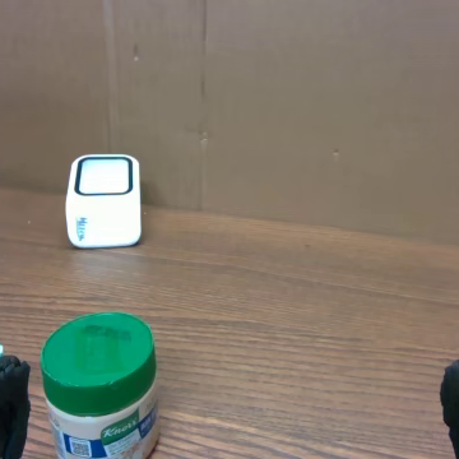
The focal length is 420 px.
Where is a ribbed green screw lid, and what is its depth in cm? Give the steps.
Position in the image: (100, 349)
Endpoints: (42, 370), (154, 358)
Span in pixels = √((154 − 42)² + (370 − 358)²) = 113 px
Physical span ≈ 6.2 cm
Depth = focal length × physical span / span in pixels = 420 × 6.2 / 113 = 23.0 cm
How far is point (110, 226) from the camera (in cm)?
51.8
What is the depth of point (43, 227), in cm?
57.6
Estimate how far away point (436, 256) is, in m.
0.571
